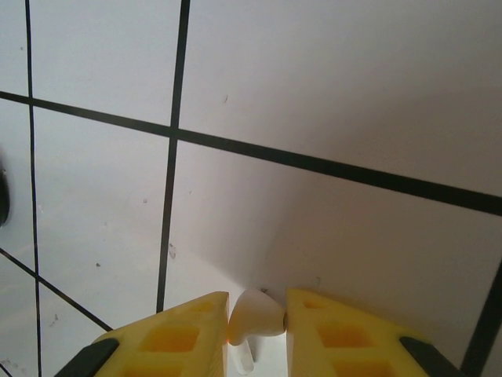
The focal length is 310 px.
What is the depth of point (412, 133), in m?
0.071
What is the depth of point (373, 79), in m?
0.074
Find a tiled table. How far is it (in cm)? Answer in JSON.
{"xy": [353, 94], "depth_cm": 7.7}
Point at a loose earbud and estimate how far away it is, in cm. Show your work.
Pixel: (255, 316)
Opposite edges: (233, 347), (274, 300)
Size in pixels = √((274 - 233)² + (347 - 300)²) = 62 px
Actual size ≈ 1.9 cm
Distance = focal length × actual size / size in pixels = 310 × 1.9 / 62 = 9.5 cm
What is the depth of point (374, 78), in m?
0.074
